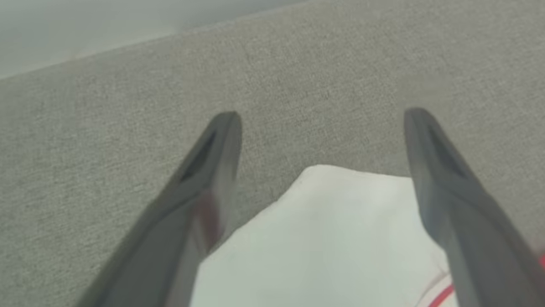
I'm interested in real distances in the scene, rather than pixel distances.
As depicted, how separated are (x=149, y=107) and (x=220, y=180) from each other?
19.9 centimetres

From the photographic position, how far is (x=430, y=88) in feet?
0.88

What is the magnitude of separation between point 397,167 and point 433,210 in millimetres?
173

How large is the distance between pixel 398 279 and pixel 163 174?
5.70 inches

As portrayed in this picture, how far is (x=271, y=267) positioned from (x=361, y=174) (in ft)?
0.24

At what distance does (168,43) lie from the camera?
30.0 centimetres

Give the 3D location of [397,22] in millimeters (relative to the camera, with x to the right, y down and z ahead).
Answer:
(95, -101, 297)

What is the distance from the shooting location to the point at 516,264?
6.1cm

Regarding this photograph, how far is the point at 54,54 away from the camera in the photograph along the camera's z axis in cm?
47.2

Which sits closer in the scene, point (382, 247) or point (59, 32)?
point (382, 247)

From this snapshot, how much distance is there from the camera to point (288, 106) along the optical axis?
26.9 centimetres

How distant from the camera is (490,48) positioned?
282 mm

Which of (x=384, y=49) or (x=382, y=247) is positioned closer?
(x=382, y=247)

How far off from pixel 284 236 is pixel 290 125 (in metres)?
0.07

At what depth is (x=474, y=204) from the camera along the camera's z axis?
0.07 metres

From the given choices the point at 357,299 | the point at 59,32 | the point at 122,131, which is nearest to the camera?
the point at 357,299

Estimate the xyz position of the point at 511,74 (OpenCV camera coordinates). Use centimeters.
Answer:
(17.2, -5.6, 27.1)

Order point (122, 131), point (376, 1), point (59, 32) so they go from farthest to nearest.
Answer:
point (59, 32)
point (376, 1)
point (122, 131)

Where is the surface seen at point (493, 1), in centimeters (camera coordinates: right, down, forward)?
(18.1, -12.5, 30.3)

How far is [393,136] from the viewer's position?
25.5cm

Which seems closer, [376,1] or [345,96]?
[345,96]

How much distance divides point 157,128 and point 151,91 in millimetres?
29

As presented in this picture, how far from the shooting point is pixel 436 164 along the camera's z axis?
8.1 centimetres
